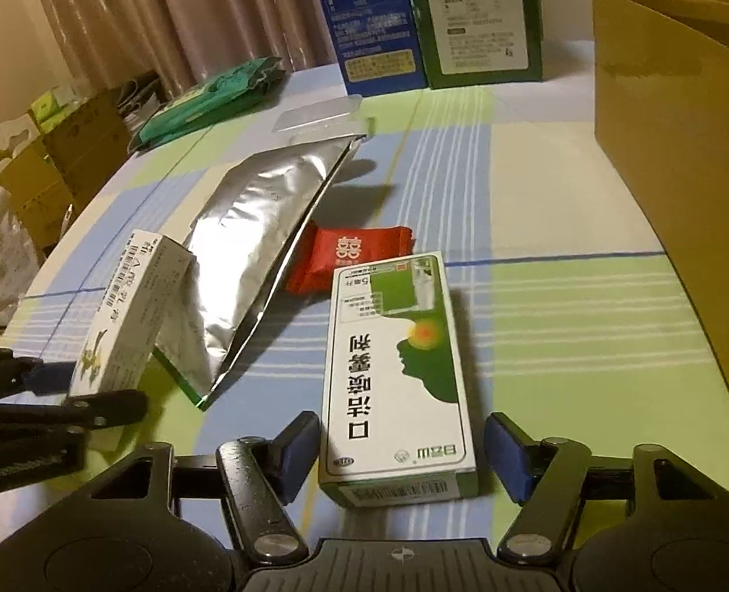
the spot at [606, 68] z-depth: 23.1 cm
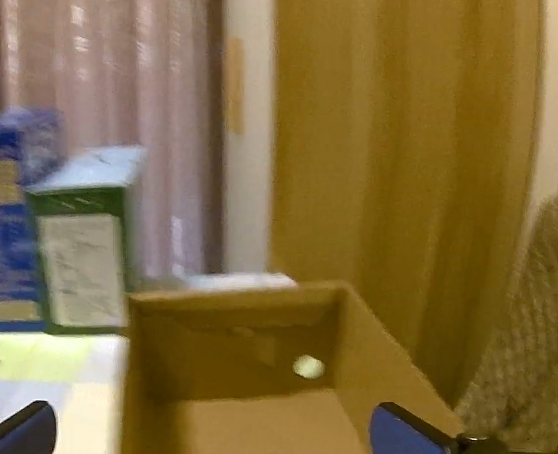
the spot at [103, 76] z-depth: 140.1 cm
